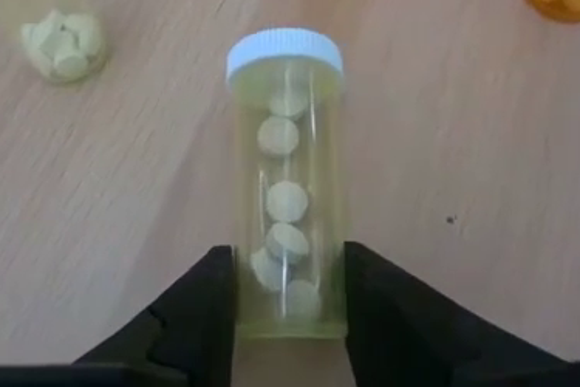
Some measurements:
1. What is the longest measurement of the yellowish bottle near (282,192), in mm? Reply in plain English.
The length of the yellowish bottle near (282,192) is about 64 millimeters.
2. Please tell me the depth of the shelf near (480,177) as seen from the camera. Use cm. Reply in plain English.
The shelf near (480,177) sits 11.6 centimeters from the camera.
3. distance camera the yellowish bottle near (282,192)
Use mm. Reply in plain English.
Along the camera's viewing axis, the yellowish bottle near (282,192) is 112 millimeters out.
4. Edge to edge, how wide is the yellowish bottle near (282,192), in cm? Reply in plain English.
A grasp on the yellowish bottle near (282,192) requires a jaw opening of about 2.3 centimeters.
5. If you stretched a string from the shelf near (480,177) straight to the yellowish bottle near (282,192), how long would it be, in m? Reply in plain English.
From the shelf near (480,177) to the yellowish bottle near (282,192) it is 0.047 meters.
